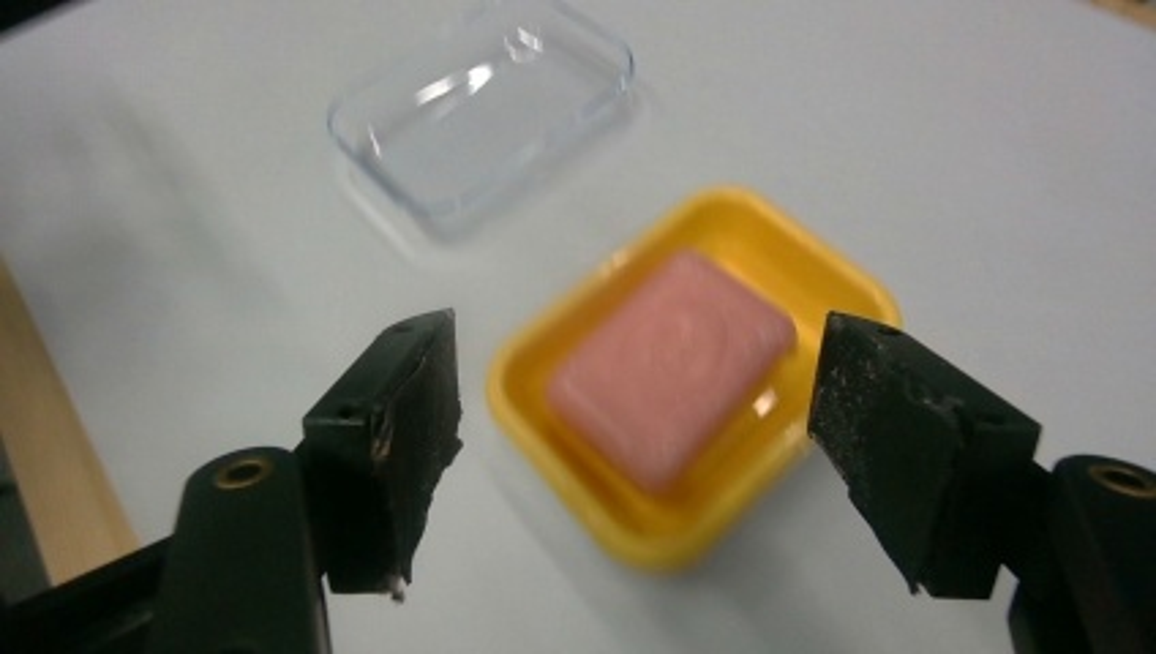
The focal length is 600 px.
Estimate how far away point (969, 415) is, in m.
0.068
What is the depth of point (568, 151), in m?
0.294
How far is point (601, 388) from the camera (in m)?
0.192
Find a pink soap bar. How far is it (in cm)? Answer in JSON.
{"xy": [663, 369], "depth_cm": 19.3}
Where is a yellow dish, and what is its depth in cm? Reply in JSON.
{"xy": [655, 527], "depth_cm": 18.1}
